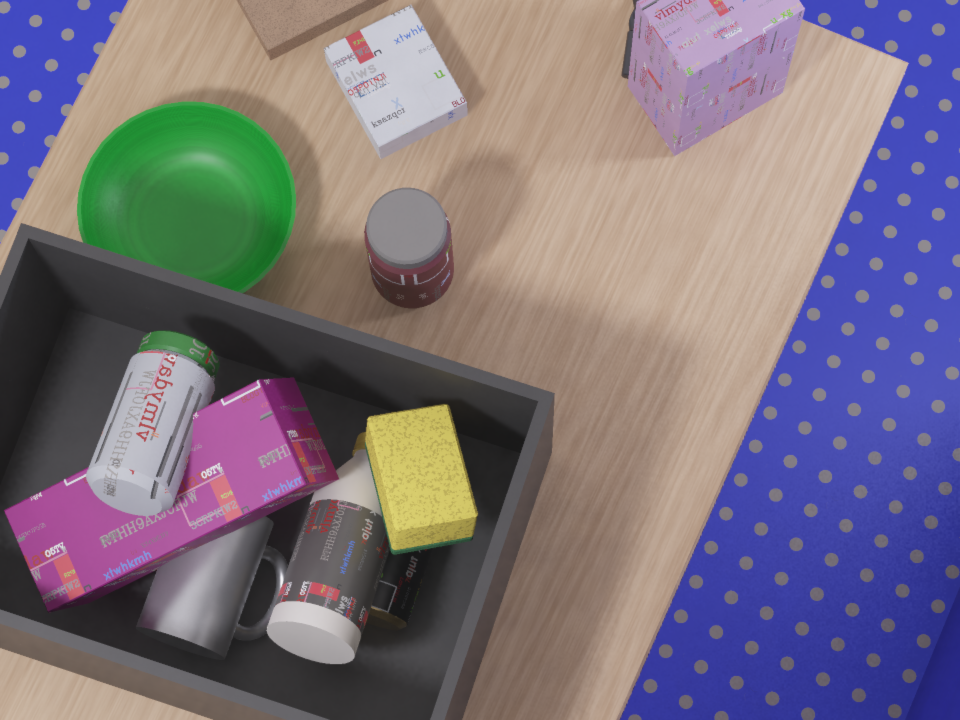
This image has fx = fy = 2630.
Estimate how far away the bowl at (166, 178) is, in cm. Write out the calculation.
Actual size ≈ 15.7 cm
Edges: (92, 155), (294, 219)
Size in pixels = √((294 - 92)² + (219 - 155)²) = 212 px
Depth = focal length · actual size / size in pixels = 2630 · 15.7 / 212 = 194.8 cm
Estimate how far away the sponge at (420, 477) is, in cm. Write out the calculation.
Actual size ≈ 9.4 cm
Edges: (404, 411), (437, 546)
Size in pixels = √((437 - 404)² + (546 - 411)²) = 139 px
Depth = focal length · actual size / size in pixels = 2630 · 9.4 / 139 = 177.9 cm
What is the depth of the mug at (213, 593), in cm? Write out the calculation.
Actual size ≈ 7.1 cm
Edges: (192, 550), (236, 638)
Size in pixels = √((236 - 192)² + (638 - 550)²) = 98 px
Depth = focal length · actual size / size in pixels = 2630 · 7.1 / 98 = 190.5 cm
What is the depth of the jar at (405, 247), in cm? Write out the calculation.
Actual size ≈ 6.0 cm
Edges: (367, 252), (451, 243)
Size in pixels = √((451 - 367)² + (252 - 243)²) = 84 px
Depth = focal length · actual size / size in pixels = 2630 · 6.0 / 84 = 187.9 cm
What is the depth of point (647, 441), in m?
1.910
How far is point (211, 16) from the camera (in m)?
2.003
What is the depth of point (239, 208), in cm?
195.7
